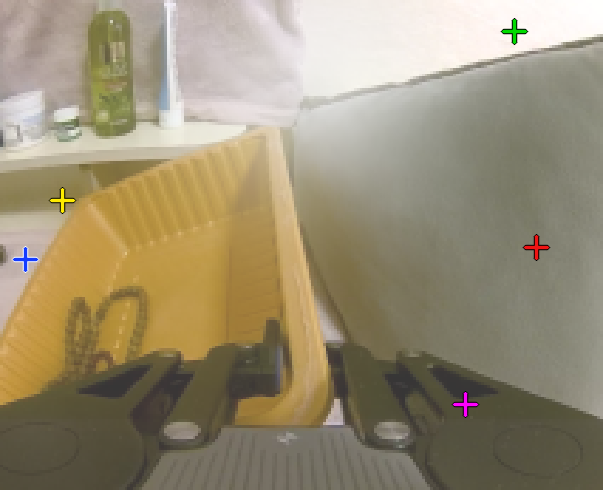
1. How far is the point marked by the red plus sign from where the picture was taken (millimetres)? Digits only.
156
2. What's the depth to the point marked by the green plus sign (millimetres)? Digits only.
387
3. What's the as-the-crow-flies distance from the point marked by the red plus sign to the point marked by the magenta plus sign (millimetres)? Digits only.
133
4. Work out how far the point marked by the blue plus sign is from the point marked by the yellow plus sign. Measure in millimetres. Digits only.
125
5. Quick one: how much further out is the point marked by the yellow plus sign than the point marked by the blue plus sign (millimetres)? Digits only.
98
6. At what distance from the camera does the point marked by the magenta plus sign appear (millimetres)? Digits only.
61
